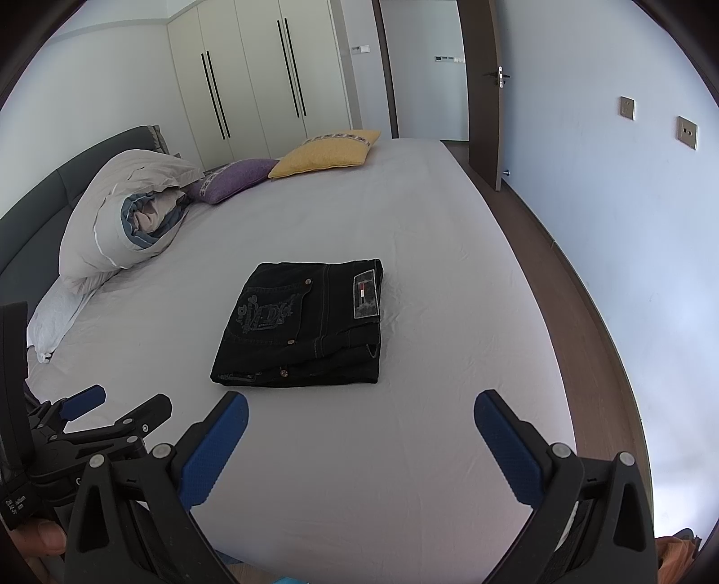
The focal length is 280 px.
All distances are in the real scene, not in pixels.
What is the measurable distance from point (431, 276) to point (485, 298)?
110 mm

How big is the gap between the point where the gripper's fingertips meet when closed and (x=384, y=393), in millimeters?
229

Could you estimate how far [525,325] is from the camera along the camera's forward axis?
1.295 ft

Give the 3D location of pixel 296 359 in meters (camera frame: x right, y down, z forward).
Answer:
(-0.087, 0.062, 0.362)

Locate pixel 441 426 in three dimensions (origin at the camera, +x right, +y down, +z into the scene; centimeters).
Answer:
(9.7, 13.8, 30.8)

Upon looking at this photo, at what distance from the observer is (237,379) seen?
363 mm

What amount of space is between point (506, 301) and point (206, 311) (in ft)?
1.941

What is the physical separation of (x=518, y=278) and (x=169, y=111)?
3.337m

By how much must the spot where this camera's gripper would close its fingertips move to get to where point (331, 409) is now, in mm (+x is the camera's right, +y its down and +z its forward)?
(-40, 87, 210)

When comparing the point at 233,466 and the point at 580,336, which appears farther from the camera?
the point at 580,336

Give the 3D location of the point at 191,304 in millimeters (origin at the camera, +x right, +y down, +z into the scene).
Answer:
(-395, -18, 558)

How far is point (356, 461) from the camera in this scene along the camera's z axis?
0.946ft

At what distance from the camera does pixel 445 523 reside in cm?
22.6

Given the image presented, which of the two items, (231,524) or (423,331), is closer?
(231,524)

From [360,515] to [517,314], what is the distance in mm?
380

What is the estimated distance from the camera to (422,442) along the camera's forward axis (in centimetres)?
29.7

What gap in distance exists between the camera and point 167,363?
1.444 ft

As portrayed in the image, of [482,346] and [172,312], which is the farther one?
[172,312]

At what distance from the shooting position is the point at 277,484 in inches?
10.84

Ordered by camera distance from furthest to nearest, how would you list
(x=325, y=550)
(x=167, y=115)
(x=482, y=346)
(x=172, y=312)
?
1. (x=167, y=115)
2. (x=172, y=312)
3. (x=482, y=346)
4. (x=325, y=550)

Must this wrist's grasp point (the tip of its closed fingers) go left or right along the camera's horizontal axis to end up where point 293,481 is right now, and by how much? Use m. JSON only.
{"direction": "left", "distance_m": 0.081}

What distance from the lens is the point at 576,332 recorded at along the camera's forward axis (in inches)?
42.41

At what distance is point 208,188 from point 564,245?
2.085 m

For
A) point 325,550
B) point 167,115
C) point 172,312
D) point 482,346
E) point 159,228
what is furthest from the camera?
point 167,115

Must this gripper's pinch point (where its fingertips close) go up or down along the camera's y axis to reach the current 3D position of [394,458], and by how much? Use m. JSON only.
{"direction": "down", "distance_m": 0.131}

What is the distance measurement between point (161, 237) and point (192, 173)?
0.583 metres

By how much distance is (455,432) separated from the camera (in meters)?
0.300
